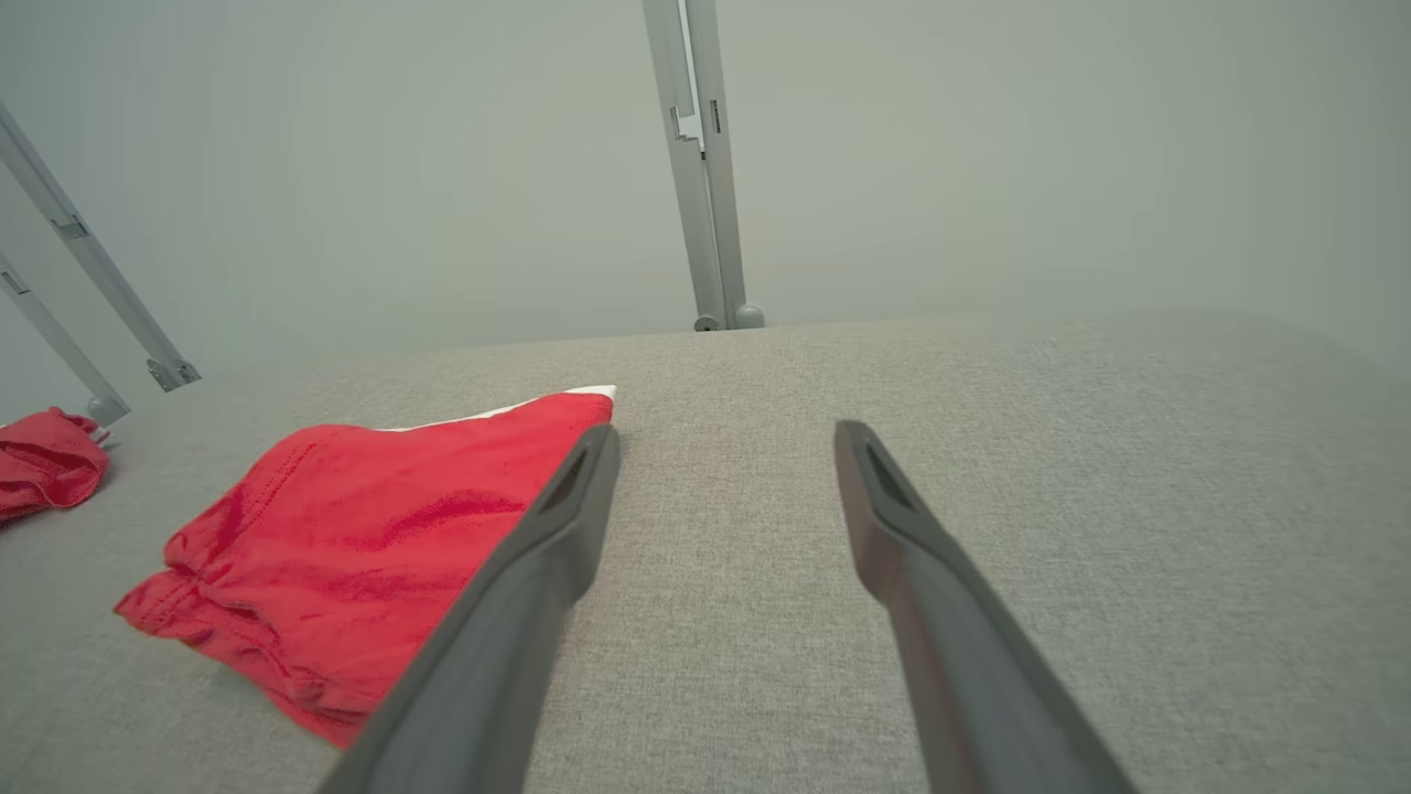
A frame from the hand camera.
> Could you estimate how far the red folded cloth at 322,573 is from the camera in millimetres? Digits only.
216
